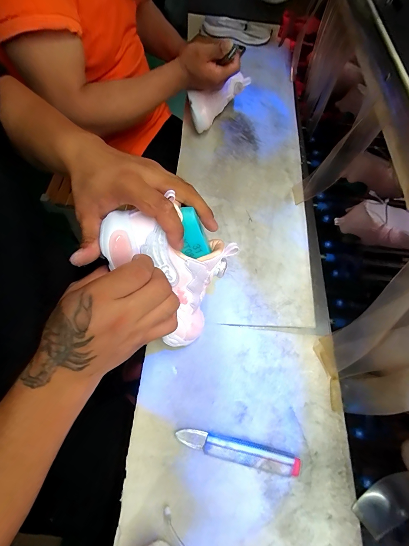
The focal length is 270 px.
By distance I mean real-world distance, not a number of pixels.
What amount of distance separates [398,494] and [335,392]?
0.123 meters

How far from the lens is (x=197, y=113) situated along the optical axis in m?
0.580

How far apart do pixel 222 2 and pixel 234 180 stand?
0.718m

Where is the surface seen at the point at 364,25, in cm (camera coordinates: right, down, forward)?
(29.2, -45.3, 49.5)

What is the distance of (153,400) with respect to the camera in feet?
1.243

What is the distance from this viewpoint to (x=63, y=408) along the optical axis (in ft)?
0.790

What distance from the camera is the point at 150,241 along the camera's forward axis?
0.910 feet

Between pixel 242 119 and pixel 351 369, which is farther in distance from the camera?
pixel 242 119

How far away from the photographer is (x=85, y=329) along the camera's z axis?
0.229 metres

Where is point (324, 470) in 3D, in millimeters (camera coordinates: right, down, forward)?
(160, 262, 358)

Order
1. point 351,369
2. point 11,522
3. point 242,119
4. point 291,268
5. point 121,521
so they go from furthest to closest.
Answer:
point 242,119, point 291,268, point 351,369, point 121,521, point 11,522

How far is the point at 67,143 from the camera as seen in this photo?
0.295 m

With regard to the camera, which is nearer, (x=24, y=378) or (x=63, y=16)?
(x=24, y=378)

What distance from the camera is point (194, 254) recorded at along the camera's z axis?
1.007 feet

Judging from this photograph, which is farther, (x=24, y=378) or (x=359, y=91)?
(x=359, y=91)

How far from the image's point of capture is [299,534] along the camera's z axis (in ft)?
1.067

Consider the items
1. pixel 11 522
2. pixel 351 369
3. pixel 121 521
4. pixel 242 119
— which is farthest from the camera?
pixel 242 119

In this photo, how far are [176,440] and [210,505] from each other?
82 mm

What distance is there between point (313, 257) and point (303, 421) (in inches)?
11.16

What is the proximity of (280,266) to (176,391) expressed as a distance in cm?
27.7

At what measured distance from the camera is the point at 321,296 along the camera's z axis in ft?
1.583

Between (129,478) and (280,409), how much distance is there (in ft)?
0.715

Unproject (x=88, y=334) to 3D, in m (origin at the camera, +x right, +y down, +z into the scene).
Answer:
(-0.100, 0.053, 0.230)
